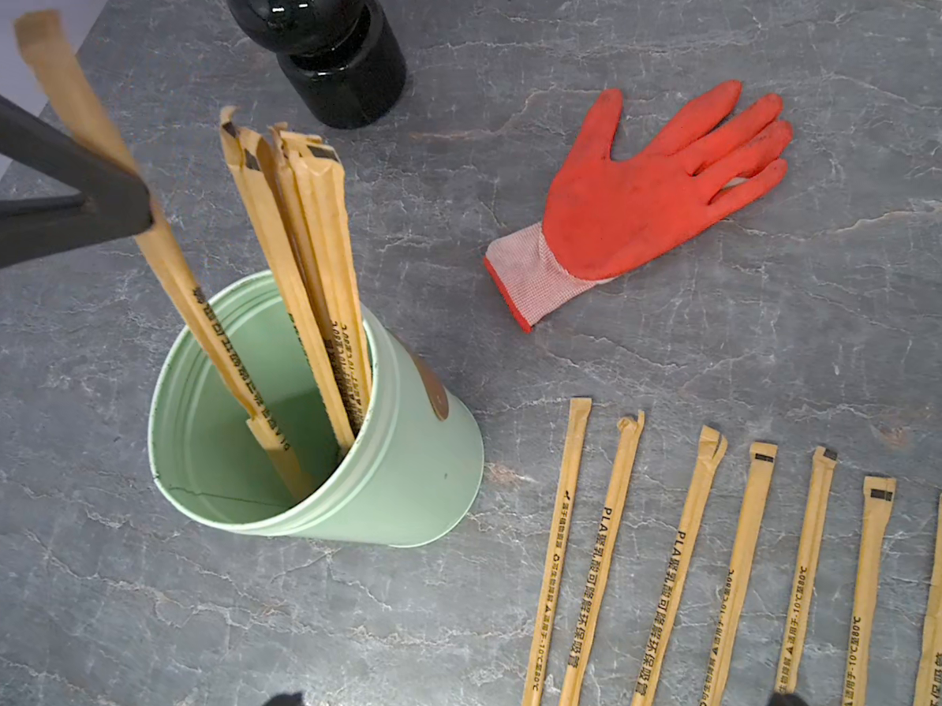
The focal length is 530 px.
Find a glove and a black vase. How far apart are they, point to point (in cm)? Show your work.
Glove: at (622, 209), depth ≈ 36.7 cm
Black vase: at (306, 12), depth ≈ 34.6 cm
Difference in the image plane ≈ 23.8 cm
Depth difference = 36.7 - 34.6 = 2.1 cm
Distance = sqrt(difference in the image plane^2 + depth difference^2) = sqrt(23.8^2 + 2.1^2) = 23.9 cm
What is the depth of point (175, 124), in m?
0.484
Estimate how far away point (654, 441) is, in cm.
33.9
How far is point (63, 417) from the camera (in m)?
0.429
